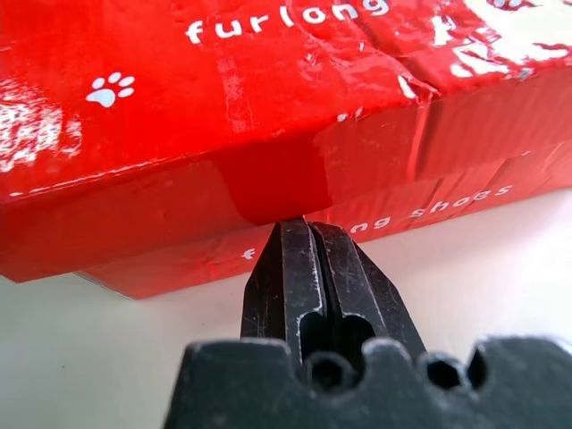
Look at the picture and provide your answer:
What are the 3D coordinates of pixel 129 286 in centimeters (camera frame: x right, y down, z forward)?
(-5.0, 2.4, 11.5)

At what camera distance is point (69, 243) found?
78mm

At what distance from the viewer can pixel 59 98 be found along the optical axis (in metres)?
0.076

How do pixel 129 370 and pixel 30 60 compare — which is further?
pixel 129 370

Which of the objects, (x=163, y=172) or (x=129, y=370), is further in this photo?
(x=129, y=370)

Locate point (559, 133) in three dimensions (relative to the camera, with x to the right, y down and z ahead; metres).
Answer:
(0.071, -0.021, 0.089)

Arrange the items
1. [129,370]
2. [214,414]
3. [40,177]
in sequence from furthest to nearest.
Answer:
[129,370]
[40,177]
[214,414]

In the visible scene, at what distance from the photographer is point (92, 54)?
8.3 centimetres

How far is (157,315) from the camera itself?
13.1 cm

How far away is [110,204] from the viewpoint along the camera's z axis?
71 millimetres

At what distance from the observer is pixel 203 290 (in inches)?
5.27

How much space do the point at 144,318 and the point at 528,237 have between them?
0.156 metres

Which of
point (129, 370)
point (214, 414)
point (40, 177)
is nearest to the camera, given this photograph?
point (214, 414)

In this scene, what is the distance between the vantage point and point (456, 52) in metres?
0.076

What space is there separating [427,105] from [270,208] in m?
0.041

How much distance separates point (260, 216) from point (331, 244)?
18 mm

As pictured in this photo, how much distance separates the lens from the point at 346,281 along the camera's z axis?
68mm

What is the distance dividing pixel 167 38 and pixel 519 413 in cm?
9.7

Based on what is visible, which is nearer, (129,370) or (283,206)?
(283,206)

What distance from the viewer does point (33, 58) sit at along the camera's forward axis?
0.084 m

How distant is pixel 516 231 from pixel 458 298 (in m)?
0.042

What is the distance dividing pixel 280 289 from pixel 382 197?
54 mm

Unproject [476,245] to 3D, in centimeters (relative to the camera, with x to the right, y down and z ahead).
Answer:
(8.0, 1.3, 14.3)
